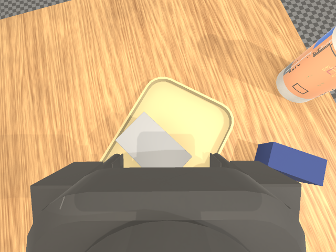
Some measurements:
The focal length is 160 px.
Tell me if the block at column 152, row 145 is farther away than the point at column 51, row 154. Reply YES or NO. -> NO
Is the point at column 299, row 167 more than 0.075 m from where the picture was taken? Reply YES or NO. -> YES
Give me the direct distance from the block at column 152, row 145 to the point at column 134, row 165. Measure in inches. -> ~2.4 in
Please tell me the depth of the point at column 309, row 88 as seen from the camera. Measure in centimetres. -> ~18.0 cm
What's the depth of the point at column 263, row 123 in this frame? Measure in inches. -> ~8.3 in
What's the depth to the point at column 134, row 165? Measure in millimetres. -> ~205 mm
